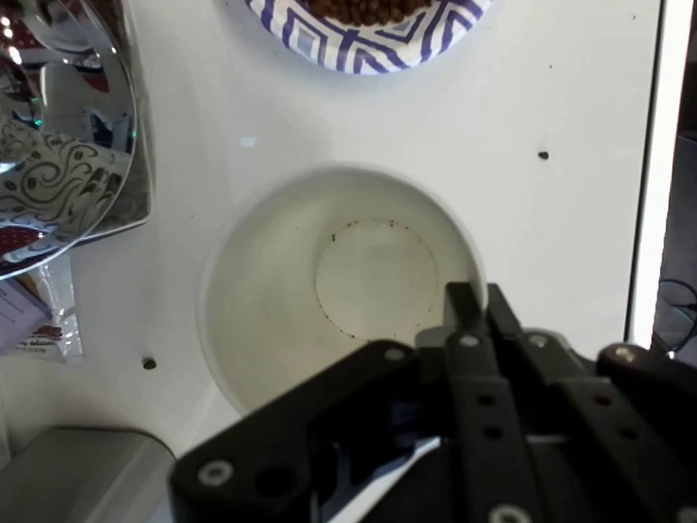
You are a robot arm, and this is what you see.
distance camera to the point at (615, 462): 8 cm
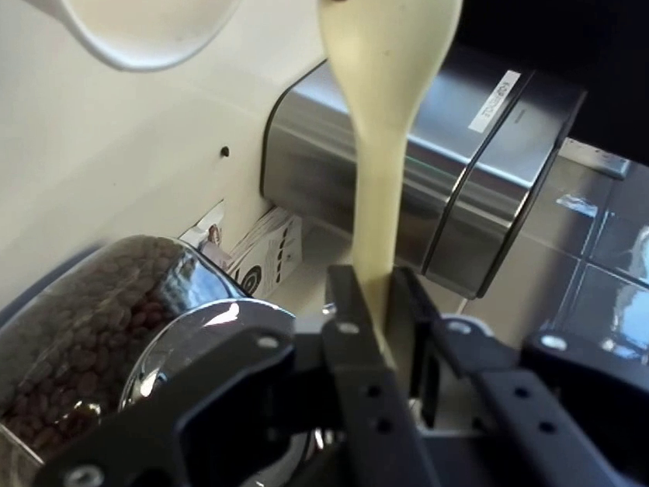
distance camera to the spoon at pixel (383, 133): 15 cm
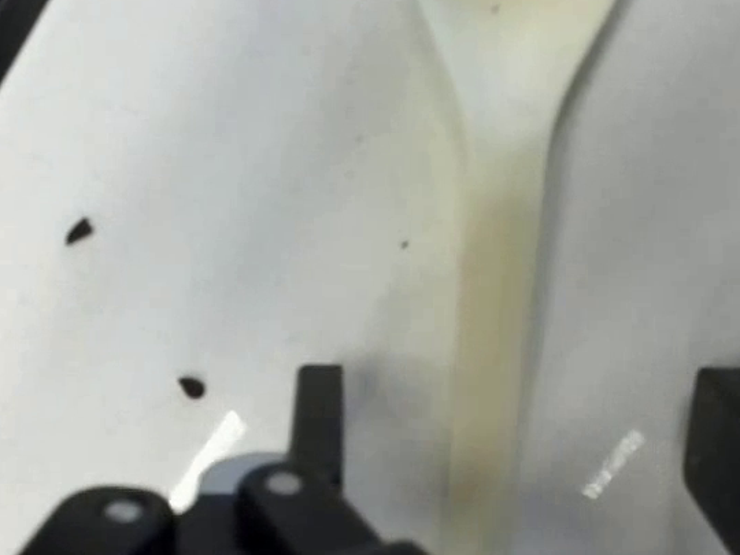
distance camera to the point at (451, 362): 17 cm
